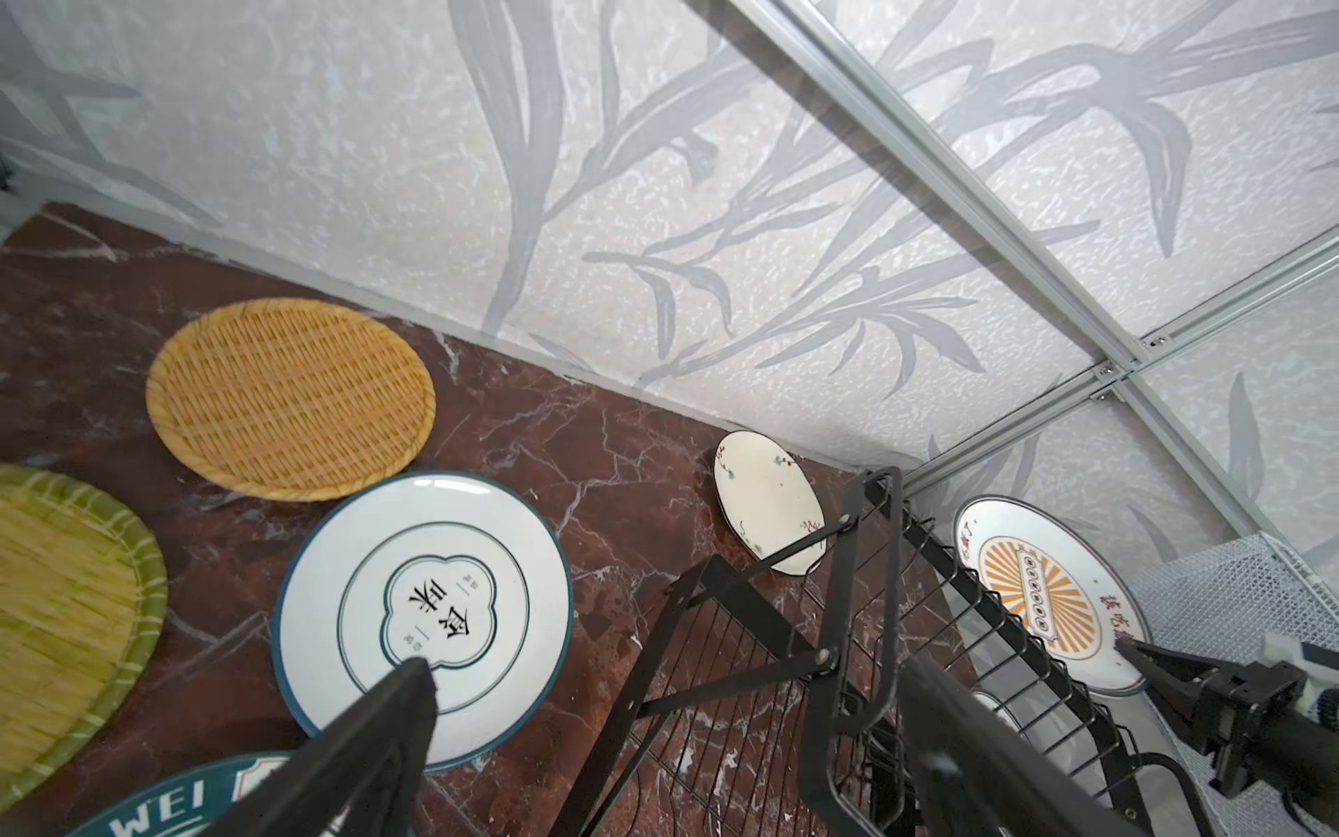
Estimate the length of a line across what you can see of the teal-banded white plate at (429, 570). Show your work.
Real size ~ 19.8 cm
Opposite edges: (288, 572), (564, 657)
Apparent size = sqrt((564 - 288)**2 + (657 - 572)**2) = 289 px
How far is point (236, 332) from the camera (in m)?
0.366
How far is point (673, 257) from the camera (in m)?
0.510
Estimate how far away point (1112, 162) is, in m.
0.476
